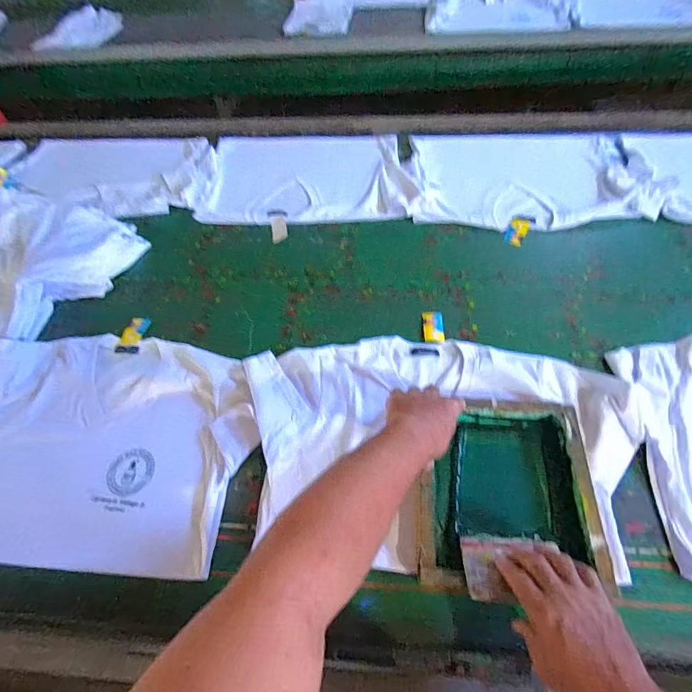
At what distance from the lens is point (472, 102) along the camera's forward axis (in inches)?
63.63

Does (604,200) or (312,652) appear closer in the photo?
(312,652)

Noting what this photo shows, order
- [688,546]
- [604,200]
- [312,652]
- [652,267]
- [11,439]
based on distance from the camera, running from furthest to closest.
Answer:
[604,200]
[652,267]
[11,439]
[688,546]
[312,652]

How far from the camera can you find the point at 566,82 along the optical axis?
4.903 ft

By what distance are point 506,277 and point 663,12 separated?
4.911 feet

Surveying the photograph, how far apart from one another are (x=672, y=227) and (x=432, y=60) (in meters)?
1.123

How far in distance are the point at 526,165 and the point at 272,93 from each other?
1.075 meters

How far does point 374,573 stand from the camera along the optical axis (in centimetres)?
54.5

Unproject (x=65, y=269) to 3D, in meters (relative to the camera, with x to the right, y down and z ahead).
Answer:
(-0.589, -0.161, 0.847)

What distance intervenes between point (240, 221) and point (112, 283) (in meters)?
0.317

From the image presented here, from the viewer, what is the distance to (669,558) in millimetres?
542

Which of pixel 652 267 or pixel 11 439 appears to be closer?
pixel 11 439

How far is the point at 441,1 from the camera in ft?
5.194

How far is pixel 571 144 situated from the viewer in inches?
42.75

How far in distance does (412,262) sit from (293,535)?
0.669 metres

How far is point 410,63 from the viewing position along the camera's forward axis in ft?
5.110

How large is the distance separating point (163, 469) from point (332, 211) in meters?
0.665

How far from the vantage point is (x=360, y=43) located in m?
1.528

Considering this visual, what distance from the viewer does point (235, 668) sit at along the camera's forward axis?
242mm

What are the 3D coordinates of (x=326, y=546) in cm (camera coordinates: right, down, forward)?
(-1.5, 15.5, 31.2)

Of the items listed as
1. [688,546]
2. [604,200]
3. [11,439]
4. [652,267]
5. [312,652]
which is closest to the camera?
[312,652]

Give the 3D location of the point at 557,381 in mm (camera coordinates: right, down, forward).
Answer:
(361, 61, 692)

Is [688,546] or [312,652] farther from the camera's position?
[688,546]
